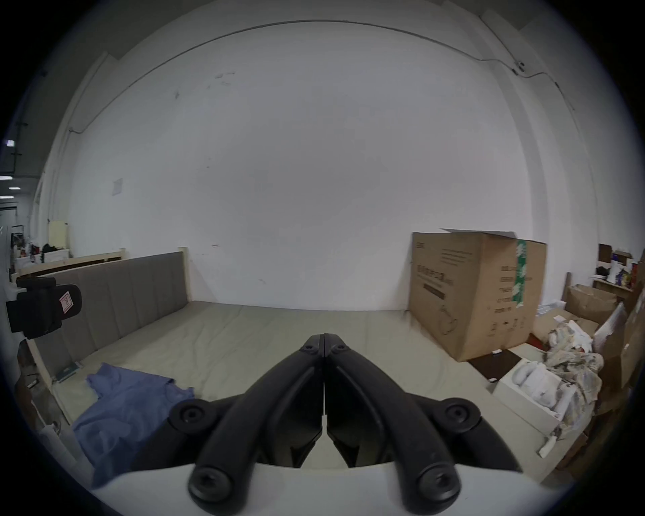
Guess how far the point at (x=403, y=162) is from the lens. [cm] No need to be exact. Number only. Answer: 104
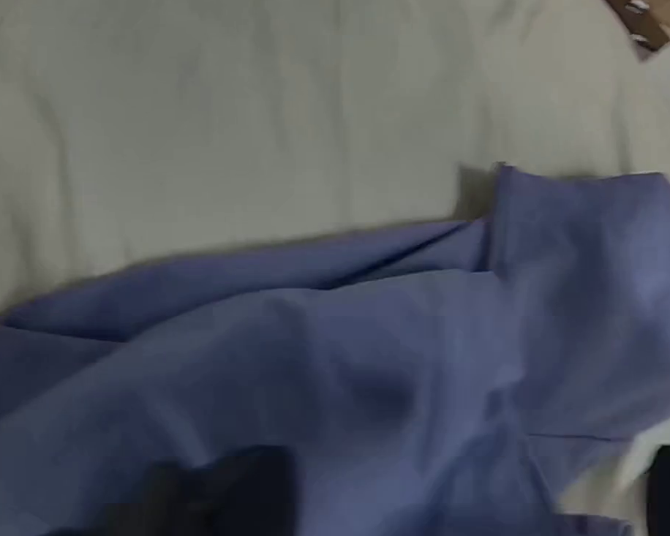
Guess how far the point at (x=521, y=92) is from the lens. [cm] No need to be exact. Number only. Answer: 28
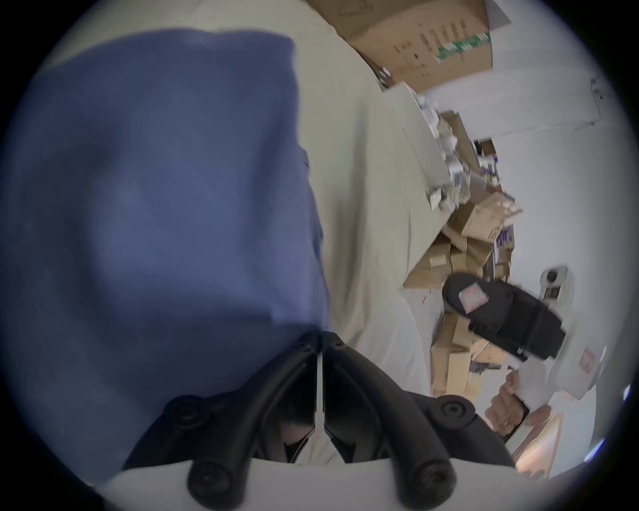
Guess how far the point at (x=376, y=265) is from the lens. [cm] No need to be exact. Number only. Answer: 19
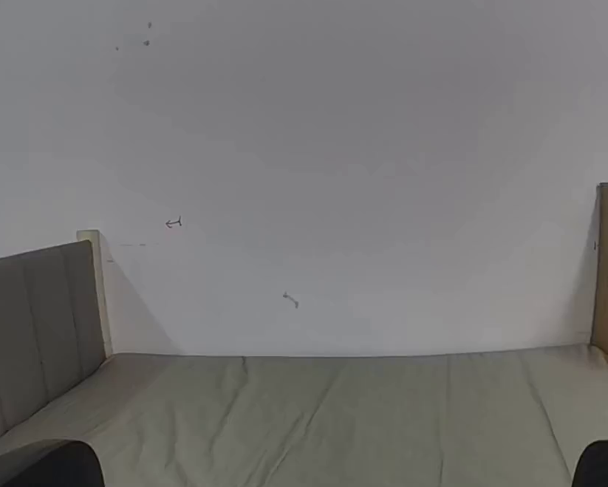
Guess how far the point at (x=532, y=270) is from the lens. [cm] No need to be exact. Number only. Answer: 110
